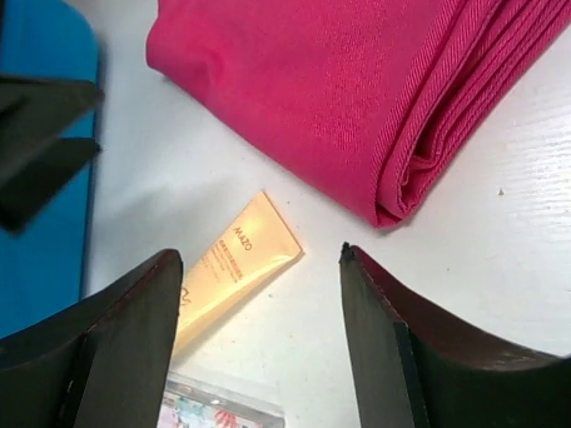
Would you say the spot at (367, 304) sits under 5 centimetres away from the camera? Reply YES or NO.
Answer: NO
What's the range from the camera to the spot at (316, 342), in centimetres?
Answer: 28.4 centimetres
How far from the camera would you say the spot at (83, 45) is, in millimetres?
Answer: 439 millimetres
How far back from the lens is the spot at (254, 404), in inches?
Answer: 11.9 inches
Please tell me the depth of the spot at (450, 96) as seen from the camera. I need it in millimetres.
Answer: 239 millimetres
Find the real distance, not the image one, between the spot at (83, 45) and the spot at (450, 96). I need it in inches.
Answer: 13.6 inches
